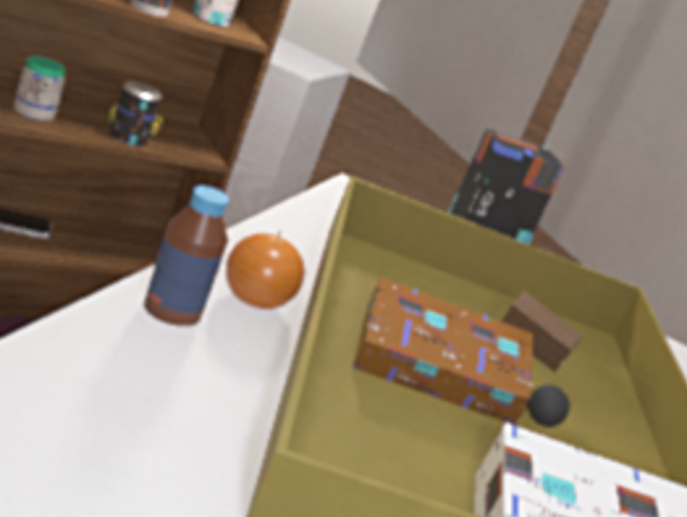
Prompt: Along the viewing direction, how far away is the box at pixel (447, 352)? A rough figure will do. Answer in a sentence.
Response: I'd say 919 mm.

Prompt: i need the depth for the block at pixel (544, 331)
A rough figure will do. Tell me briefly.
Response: Roughly 972 mm from the viewpoint.

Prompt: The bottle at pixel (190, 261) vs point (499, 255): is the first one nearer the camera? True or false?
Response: true

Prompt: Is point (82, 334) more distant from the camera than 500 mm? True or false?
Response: true

